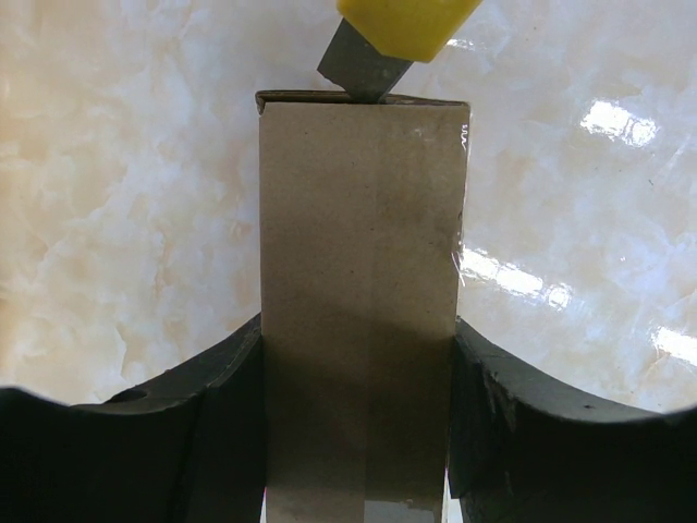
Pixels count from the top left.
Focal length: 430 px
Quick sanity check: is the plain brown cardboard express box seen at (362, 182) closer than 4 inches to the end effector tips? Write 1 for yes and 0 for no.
1
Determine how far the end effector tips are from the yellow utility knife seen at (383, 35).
0.094 metres
